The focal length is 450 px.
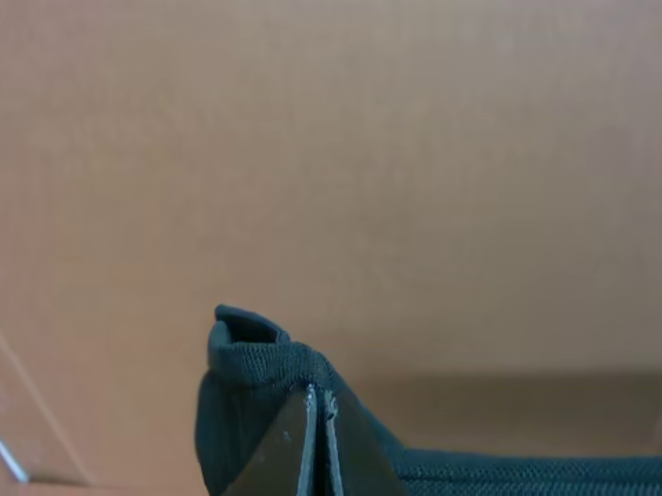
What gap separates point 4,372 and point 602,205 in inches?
24.30

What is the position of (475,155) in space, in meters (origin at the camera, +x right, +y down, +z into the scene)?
(0.103, -0.067, 0.323)

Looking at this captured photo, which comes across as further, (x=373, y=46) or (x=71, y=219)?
(x=71, y=219)

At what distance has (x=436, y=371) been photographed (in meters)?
0.438

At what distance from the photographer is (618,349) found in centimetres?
40.9

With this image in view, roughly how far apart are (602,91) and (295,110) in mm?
204

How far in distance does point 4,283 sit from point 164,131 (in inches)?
9.53

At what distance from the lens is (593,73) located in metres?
0.291

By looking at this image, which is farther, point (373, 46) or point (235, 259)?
point (235, 259)

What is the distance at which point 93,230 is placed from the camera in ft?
1.246

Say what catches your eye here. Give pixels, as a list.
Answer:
- garment [250, 361]

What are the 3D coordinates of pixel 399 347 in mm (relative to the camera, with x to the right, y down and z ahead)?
(64, 94, 424)

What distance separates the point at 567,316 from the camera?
39.3 centimetres

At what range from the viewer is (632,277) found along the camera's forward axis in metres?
0.368

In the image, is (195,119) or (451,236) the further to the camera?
(451,236)

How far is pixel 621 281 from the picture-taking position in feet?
1.218

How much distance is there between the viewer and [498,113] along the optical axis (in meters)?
0.307

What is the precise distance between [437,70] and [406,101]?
0.090 feet
